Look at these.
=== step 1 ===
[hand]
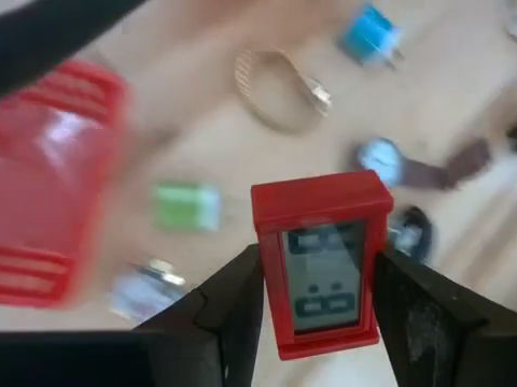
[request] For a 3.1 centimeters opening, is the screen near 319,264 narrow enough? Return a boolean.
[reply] True
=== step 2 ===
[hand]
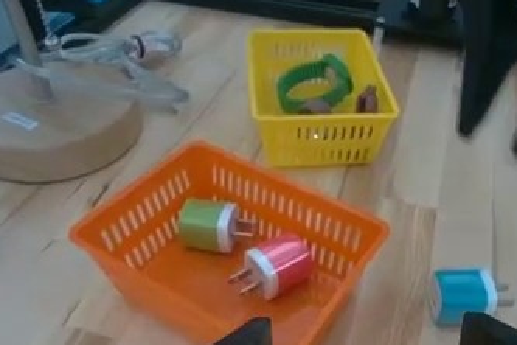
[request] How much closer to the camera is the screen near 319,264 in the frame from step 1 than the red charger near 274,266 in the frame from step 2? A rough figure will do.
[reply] 22 centimeters.
